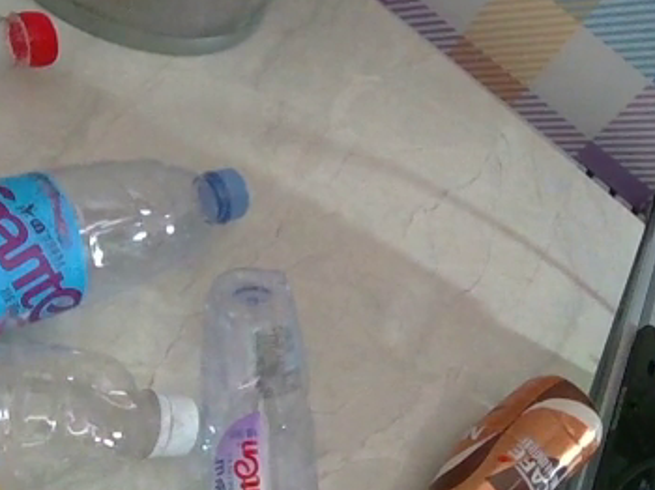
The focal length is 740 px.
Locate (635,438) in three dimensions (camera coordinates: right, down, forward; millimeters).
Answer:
(215, 135, 500)

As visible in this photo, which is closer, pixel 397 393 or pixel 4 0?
pixel 397 393

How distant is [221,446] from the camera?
34.5 centimetres

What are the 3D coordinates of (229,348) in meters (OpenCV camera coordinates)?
(-0.050, 0.053, 0.378)

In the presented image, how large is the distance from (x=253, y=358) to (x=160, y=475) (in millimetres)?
73

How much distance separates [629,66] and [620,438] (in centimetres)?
37.6

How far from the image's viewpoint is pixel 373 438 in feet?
1.407

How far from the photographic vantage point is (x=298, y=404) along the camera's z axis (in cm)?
37.3

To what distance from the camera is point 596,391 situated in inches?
20.87

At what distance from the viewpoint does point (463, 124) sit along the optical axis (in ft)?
2.124

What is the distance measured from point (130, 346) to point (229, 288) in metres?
0.061

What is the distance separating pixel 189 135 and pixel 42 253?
187mm

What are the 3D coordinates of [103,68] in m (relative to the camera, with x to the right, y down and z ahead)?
(-0.150, -0.119, 0.501)

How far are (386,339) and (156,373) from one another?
151 mm

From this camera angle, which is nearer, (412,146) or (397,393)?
(397,393)

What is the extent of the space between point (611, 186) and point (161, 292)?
0.532 meters

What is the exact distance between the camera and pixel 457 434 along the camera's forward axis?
456 millimetres

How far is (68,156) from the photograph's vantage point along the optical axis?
0.450m

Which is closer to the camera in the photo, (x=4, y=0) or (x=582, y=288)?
(x=4, y=0)

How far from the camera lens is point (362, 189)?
1.782 ft

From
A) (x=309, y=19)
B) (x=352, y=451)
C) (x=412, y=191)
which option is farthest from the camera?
(x=309, y=19)

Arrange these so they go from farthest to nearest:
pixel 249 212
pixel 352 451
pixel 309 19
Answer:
pixel 309 19 → pixel 249 212 → pixel 352 451

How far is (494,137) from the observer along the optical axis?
658mm
